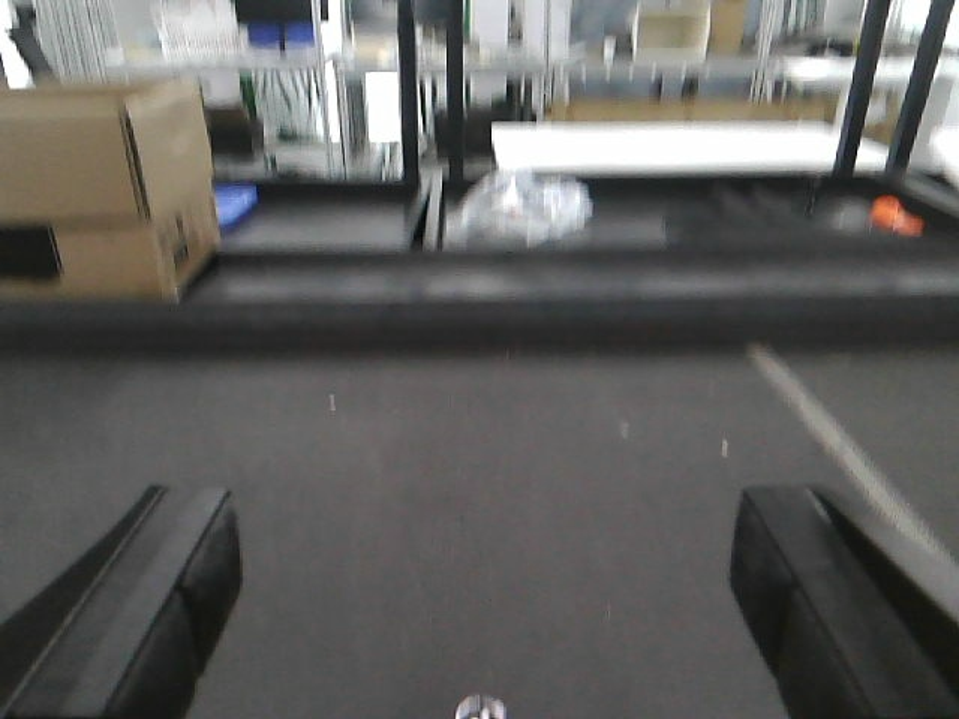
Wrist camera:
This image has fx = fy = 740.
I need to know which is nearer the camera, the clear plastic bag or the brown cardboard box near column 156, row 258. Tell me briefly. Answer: That would be the brown cardboard box.
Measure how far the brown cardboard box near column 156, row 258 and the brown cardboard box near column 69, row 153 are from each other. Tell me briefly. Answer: Around 14.9 centimeters.
